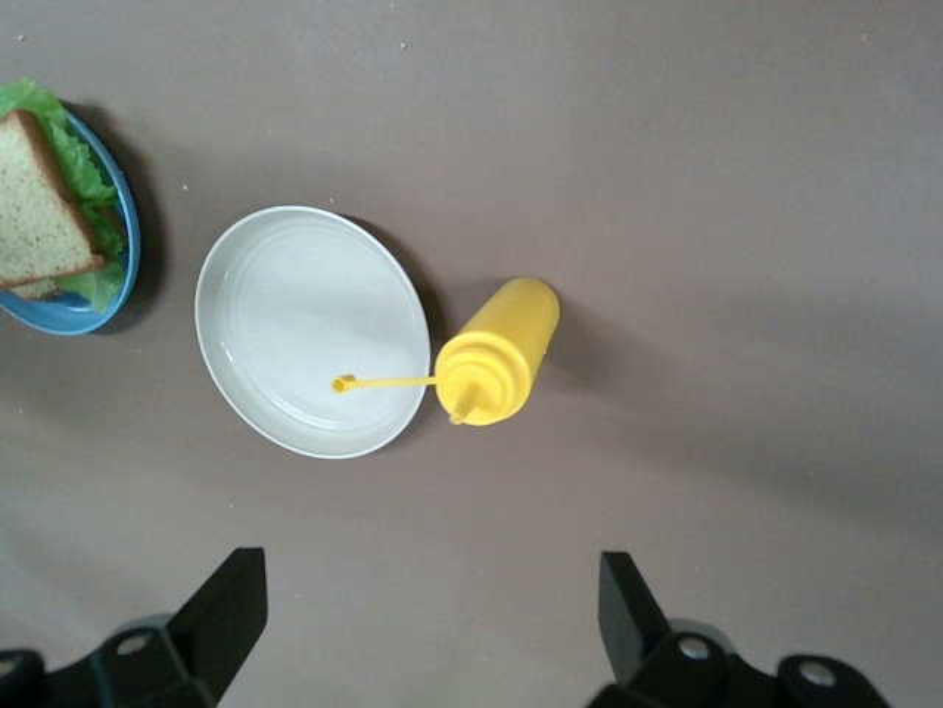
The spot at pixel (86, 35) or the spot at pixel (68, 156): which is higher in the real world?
Of the spot at pixel (86, 35) and the spot at pixel (68, 156), the spot at pixel (68, 156) is higher.
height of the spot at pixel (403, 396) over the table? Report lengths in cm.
Measured up from the table, the spot at pixel (403, 396) is at 1.5 cm.
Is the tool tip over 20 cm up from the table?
Yes
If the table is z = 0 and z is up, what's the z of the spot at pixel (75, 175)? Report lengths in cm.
The spot at pixel (75, 175) is 3.0 cm above the table.
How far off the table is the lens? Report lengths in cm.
The camera is 38.6 cm above the table.
